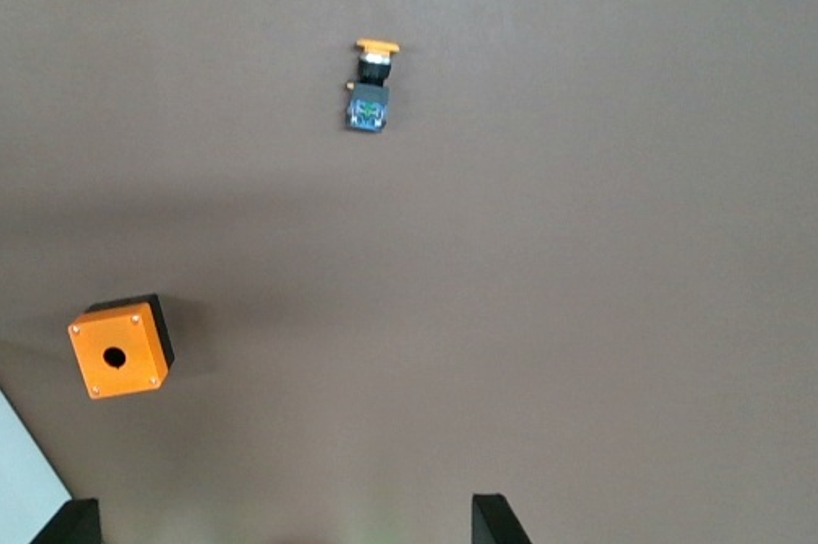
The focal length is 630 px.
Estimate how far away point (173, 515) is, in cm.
72.7
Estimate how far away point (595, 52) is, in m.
0.576
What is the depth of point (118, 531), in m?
0.734
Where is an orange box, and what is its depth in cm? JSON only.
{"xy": [119, 339], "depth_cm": 59.5}
